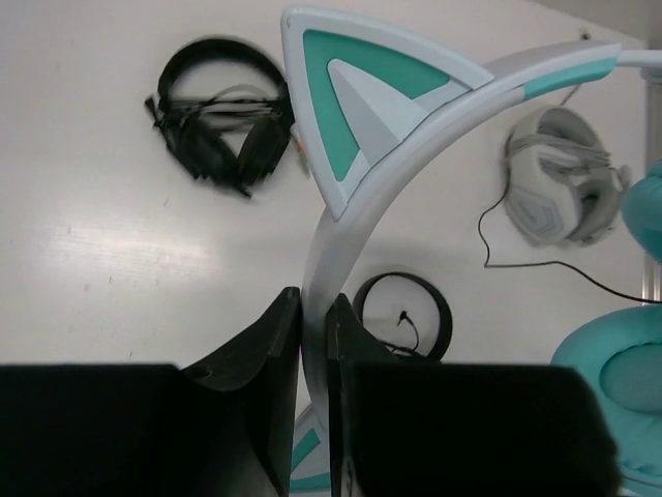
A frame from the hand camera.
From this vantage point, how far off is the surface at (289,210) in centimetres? 53.8 centimeters.
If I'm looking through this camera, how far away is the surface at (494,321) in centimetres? 62.4 centimeters.
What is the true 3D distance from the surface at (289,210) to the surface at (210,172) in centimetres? 12.0 centimeters.
